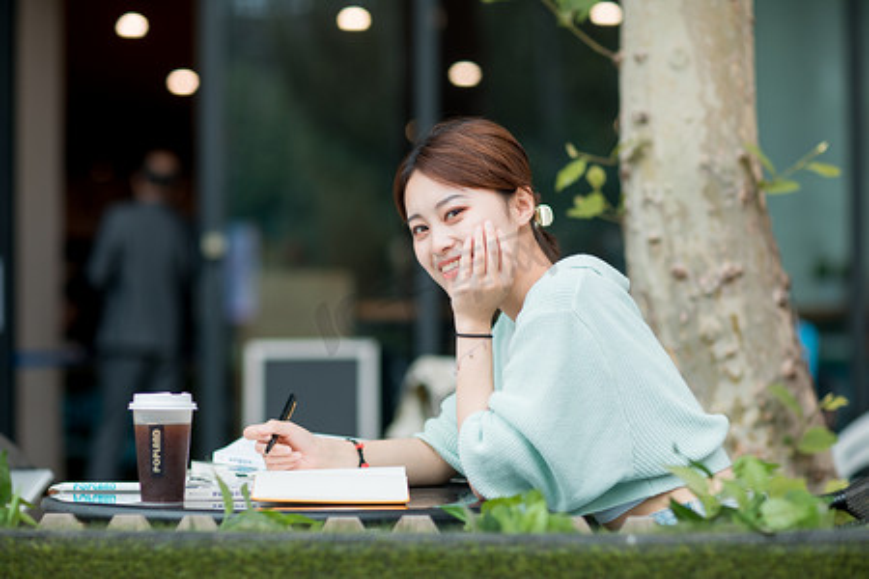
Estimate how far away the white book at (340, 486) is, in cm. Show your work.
Endpoints: (250, 487), (409, 487)
Real size: about 19.9 cm
Size in the image = 409 - 250 = 159 px
Focal length: about 2030 px
Depth = focal length * real size / size in the image = 2030 * 19.9 / 159 = 254.1 cm
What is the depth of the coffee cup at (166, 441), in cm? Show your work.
Endpoints: (162, 392), (162, 504)
Real size: about 14.5 cm
Size in the image = 504 - 392 = 112 px
Depth = focal length * real size / size in the image = 2030 * 14.5 / 112 = 262.8 cm
